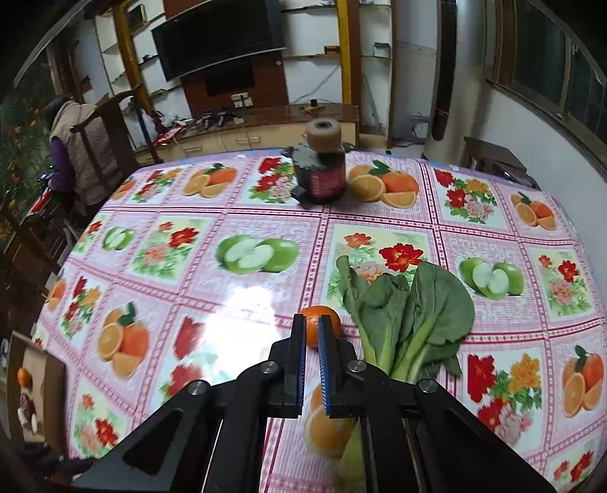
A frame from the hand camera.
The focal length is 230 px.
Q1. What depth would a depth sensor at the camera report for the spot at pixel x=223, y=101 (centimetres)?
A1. 180.0

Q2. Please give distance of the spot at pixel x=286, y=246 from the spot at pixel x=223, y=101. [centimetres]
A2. 236.5

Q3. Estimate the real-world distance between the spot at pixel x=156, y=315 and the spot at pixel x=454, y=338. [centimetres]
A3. 26.2

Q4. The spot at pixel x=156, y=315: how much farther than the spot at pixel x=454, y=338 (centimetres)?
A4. 4.6

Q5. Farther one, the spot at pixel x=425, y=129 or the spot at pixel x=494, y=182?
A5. spot at pixel x=425, y=129

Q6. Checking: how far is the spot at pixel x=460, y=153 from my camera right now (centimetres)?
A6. 134.2

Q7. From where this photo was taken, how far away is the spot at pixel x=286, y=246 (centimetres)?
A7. 22.5

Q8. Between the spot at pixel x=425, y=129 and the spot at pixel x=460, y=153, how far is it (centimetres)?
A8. 51.1

